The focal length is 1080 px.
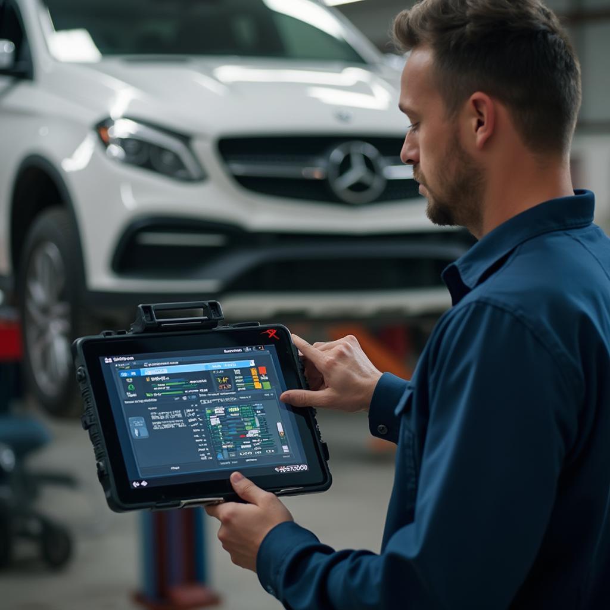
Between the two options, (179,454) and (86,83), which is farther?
(86,83)

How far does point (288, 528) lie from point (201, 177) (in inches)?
89.1

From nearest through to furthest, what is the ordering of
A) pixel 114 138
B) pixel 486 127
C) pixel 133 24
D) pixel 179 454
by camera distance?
pixel 486 127, pixel 179 454, pixel 114 138, pixel 133 24

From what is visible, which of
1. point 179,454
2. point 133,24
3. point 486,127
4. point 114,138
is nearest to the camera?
point 486,127

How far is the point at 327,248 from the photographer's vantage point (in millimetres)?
3295

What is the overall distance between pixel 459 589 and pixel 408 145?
475 mm

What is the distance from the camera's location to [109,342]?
4.05 ft

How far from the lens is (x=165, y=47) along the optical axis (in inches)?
149

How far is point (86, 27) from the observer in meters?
3.71

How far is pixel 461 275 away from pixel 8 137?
282 cm

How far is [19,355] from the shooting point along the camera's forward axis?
3.74 meters

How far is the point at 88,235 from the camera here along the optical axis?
323cm

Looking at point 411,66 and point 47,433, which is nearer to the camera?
point 411,66

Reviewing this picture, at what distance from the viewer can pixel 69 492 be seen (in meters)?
4.86

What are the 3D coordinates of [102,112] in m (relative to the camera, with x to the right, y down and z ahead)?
(-0.60, -0.57, 3.19)

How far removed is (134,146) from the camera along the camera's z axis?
3.19 meters

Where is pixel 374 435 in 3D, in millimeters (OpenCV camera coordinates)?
(87, 163, 1347)

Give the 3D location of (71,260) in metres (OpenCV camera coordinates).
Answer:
(-0.71, -0.13, 3.28)

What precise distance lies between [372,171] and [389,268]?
1.05ft

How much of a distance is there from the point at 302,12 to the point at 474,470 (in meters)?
3.54

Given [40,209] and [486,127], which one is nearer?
[486,127]

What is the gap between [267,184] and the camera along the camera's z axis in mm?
3361

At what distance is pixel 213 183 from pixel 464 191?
2.26 metres
